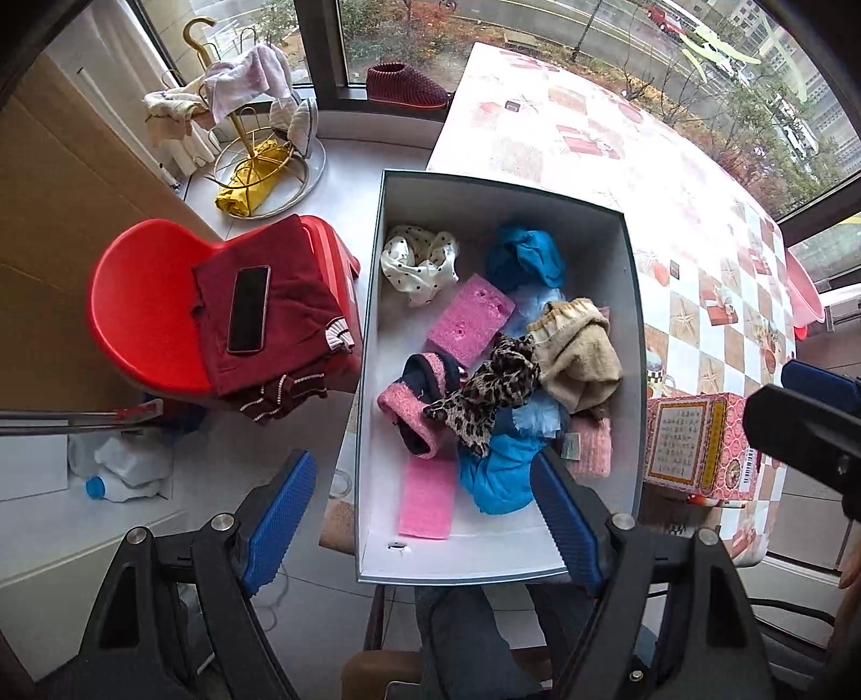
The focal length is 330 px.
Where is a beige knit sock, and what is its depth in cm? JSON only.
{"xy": [578, 350], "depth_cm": 21.7}
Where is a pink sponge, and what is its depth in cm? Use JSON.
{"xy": [468, 318], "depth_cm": 27.1}
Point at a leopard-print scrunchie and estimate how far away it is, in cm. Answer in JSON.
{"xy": [489, 387], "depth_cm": 21.5}
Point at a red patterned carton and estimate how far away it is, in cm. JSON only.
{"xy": [694, 441], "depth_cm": 18.3}
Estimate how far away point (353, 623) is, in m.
0.751
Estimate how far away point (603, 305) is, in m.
0.262
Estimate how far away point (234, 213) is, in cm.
83.4
